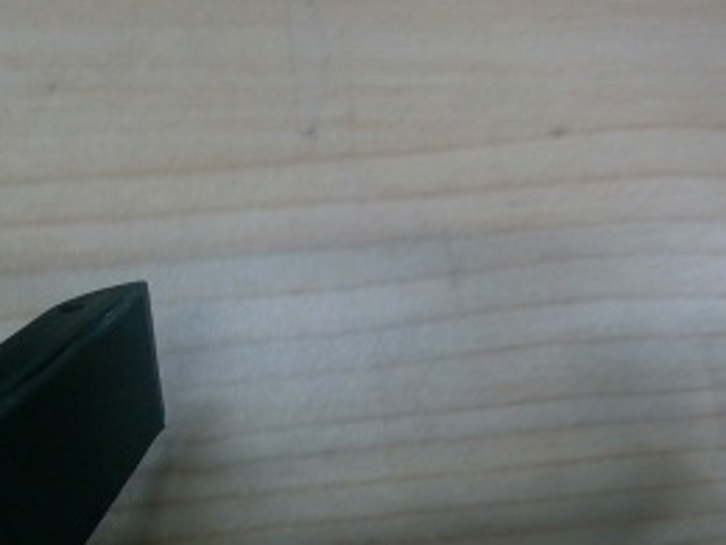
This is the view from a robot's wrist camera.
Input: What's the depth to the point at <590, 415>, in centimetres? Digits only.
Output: 10.9
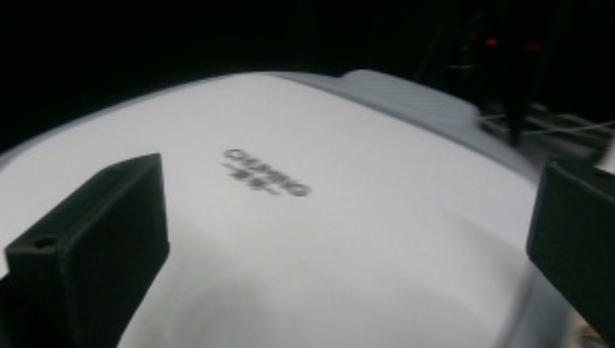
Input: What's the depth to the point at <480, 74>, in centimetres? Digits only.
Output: 193.6
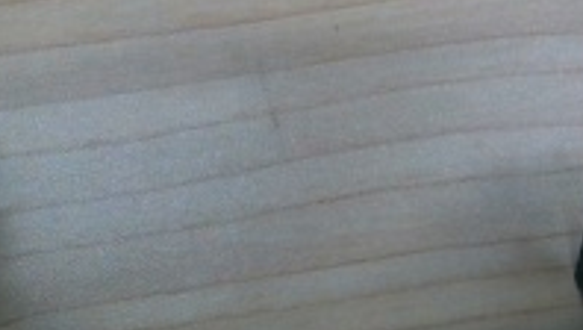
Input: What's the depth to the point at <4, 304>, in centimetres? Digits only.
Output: 9.5
